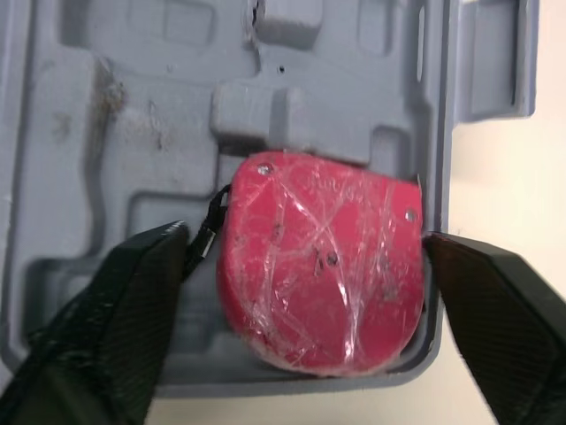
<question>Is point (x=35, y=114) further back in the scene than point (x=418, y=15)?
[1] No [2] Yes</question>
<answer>1</answer>
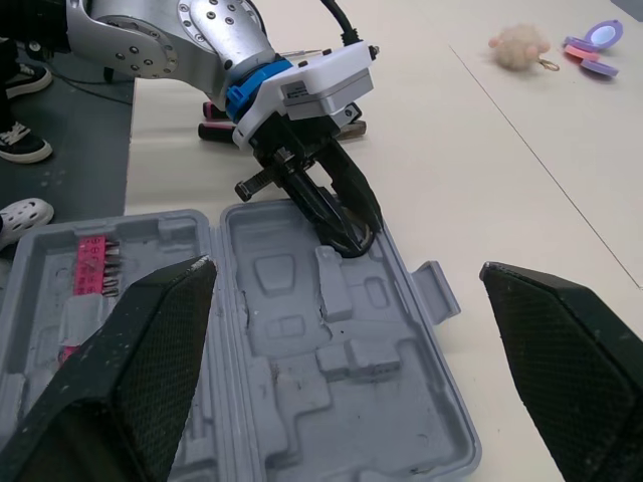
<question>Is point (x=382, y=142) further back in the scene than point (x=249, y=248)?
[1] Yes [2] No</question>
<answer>1</answer>
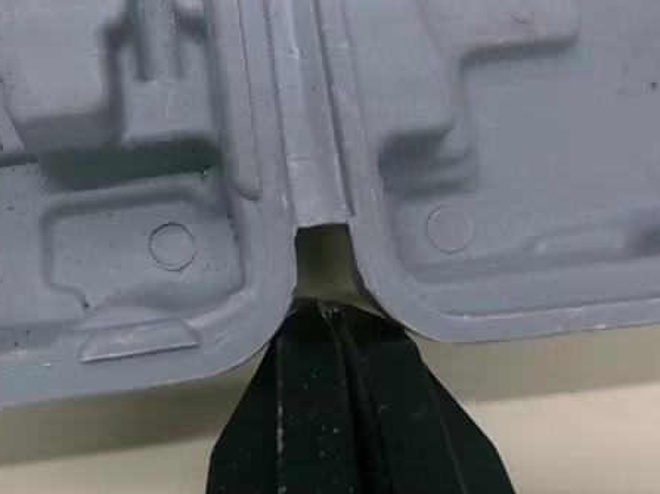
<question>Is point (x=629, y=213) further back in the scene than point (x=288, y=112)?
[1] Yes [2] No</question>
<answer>1</answer>
